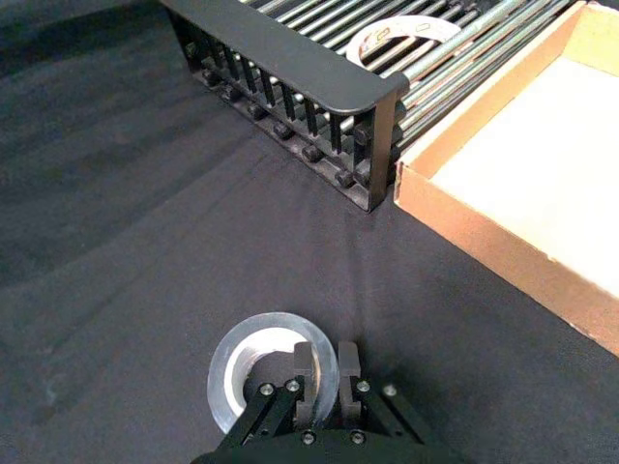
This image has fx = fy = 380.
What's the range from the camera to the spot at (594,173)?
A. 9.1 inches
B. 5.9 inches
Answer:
A
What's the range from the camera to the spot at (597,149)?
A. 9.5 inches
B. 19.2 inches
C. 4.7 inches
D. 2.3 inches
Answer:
A
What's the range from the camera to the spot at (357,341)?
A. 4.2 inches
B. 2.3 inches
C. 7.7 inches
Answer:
C
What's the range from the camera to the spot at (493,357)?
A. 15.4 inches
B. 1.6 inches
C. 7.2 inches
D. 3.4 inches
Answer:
C
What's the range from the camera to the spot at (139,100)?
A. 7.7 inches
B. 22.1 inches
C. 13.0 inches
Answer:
C
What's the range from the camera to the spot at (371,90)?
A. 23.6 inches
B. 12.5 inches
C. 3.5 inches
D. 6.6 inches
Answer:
D
